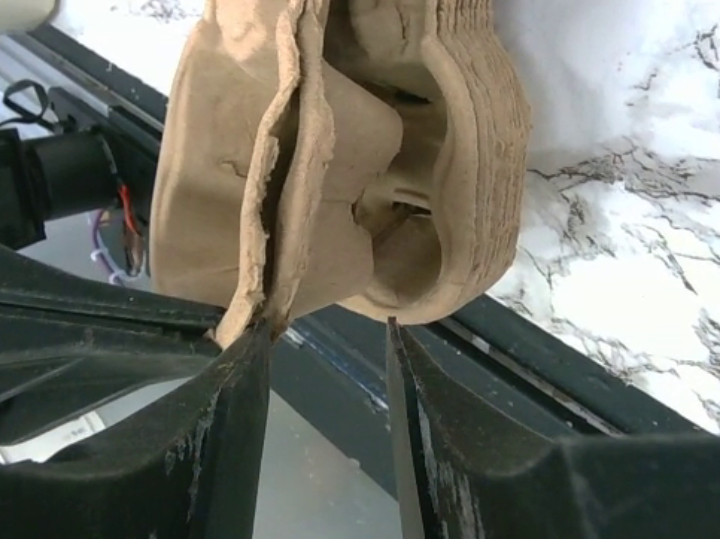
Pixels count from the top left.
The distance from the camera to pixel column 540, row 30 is 21.6 centimetres.
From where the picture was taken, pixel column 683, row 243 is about 20.6 centimetres away.
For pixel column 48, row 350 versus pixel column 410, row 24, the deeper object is pixel column 410, row 24.
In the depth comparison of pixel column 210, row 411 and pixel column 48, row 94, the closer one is pixel column 210, row 411.
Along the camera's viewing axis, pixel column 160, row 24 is 37.3 centimetres out.
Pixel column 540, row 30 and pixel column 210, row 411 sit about 19.0 centimetres from each other.
